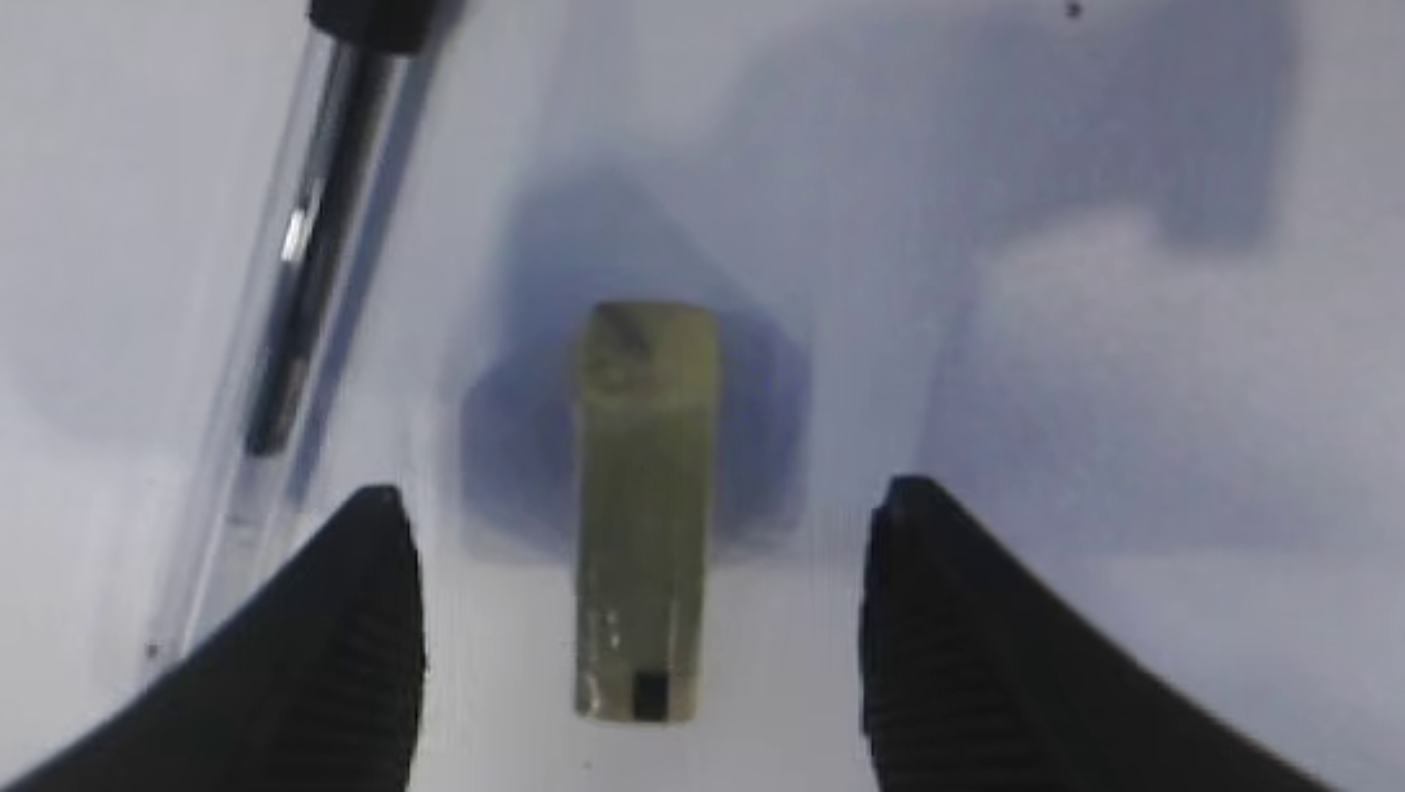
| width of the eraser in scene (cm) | 1.1 |
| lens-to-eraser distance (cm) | 10.8 |
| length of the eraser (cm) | 3.8 |
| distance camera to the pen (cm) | 11.7 |
